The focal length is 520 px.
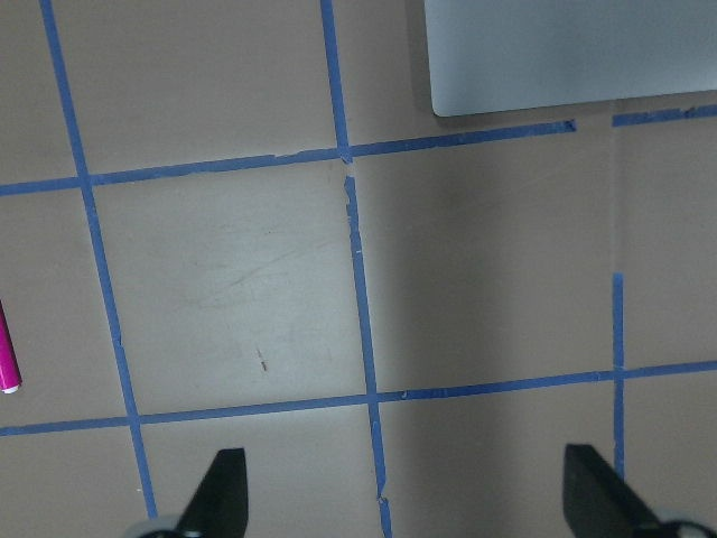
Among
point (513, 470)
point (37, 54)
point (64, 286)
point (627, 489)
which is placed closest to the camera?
point (627, 489)

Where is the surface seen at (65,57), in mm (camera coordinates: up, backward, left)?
(186, -452, 258)

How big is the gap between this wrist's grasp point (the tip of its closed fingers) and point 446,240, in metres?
0.338

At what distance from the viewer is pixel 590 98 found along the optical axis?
1.465 feet

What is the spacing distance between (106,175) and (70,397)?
22.6 centimetres

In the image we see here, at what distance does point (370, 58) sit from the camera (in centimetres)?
44.9

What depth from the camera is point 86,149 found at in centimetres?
46.8

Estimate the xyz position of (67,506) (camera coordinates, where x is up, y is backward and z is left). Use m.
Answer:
(-0.247, -0.544, 0.309)

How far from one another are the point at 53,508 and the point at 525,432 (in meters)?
0.498

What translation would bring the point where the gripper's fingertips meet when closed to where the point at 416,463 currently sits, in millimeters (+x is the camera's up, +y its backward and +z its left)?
(-138, -368, -43)

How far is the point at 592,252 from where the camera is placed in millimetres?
481

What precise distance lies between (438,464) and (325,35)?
42.2 cm

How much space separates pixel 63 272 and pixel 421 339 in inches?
13.65

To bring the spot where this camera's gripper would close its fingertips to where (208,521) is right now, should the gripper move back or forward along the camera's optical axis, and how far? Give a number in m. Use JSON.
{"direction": "back", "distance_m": 0.049}

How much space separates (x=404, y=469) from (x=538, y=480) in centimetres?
13.7

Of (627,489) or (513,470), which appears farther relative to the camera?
(513,470)

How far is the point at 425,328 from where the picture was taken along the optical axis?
0.499 metres

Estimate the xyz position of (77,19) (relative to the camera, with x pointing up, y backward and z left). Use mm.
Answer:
(216, -445, 244)

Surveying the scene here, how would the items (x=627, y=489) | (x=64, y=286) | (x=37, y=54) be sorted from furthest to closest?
(x=64, y=286), (x=37, y=54), (x=627, y=489)

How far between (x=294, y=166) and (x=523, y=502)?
0.410m

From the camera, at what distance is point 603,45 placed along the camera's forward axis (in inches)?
17.23

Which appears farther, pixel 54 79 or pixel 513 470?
pixel 513 470

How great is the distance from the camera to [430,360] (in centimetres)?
50.5

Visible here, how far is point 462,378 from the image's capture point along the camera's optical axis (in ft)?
1.668

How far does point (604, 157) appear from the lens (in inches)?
18.25

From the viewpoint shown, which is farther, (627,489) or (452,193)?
(452,193)

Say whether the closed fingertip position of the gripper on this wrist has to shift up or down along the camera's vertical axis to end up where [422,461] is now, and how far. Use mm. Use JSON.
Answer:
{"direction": "down", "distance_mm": 135}
